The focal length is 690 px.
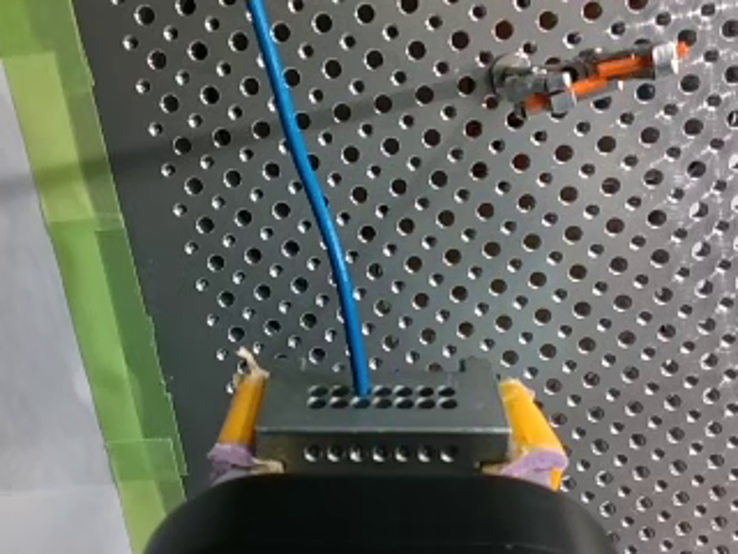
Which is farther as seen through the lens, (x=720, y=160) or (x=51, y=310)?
(x=51, y=310)

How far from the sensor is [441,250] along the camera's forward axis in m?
0.351

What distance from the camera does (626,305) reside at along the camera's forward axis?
35.8 cm

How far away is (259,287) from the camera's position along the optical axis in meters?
0.366

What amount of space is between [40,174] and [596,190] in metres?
0.275

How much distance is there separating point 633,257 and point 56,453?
1.098 feet

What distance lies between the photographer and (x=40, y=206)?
14.04 inches

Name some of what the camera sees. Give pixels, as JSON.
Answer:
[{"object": "orange clip", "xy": [584, 70]}, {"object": "dark grey rectangular connector", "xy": [383, 437]}]

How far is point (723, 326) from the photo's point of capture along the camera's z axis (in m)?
0.354

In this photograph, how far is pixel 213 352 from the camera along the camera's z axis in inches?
14.69

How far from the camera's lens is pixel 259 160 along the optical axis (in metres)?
0.343

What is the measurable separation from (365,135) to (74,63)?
14.2 centimetres

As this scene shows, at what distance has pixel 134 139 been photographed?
0.344 metres

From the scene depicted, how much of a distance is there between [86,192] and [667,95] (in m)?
0.285

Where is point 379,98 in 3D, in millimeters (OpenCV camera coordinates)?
(5, -86, 335)

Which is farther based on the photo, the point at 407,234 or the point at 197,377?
the point at 197,377

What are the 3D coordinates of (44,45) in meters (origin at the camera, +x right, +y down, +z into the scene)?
(-0.153, -0.109, 0.333)

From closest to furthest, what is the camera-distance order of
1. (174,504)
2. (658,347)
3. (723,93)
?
(723,93), (658,347), (174,504)
